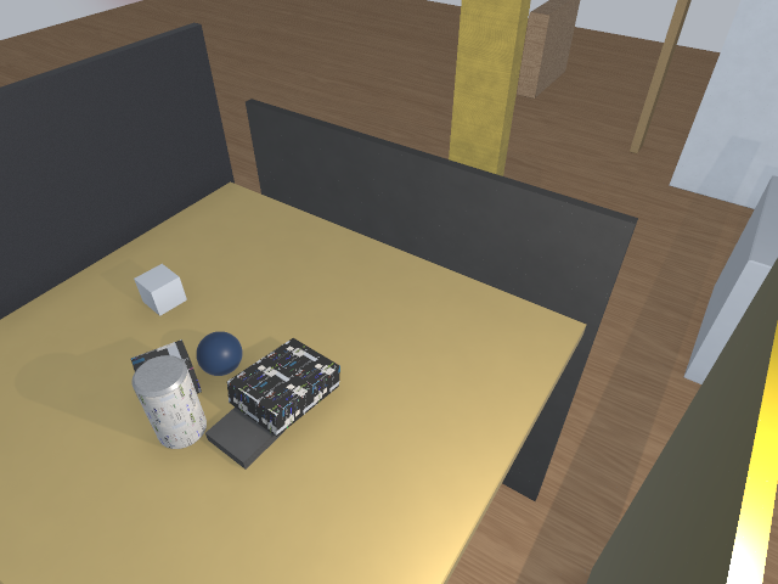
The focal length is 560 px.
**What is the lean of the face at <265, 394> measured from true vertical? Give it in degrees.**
81 degrees

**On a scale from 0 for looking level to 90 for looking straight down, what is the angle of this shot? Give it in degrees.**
42 degrees

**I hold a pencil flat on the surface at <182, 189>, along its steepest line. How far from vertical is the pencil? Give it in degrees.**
0 degrees

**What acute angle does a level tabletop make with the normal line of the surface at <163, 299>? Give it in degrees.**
0 degrees

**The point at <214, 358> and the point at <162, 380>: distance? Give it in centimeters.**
12.1 cm

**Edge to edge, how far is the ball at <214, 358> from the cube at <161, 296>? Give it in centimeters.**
14.3 cm

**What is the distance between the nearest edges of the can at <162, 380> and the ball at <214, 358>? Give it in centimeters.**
5.0 cm

